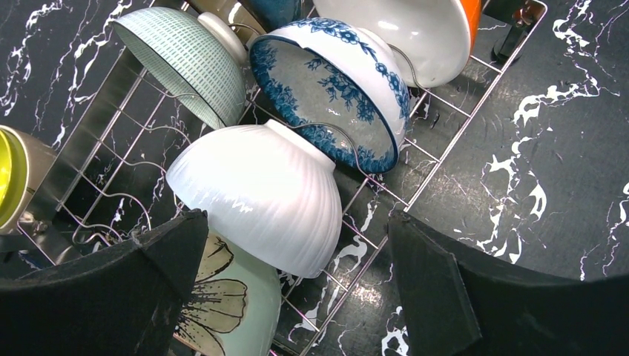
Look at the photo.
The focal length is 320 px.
lateral gap from the jaws to the lime-yellow round bowl seen at <14, 190>:
Left: 28.0 cm
TCP approach offset of the lime-yellow round bowl seen at <14, 190>:
11.1 cm
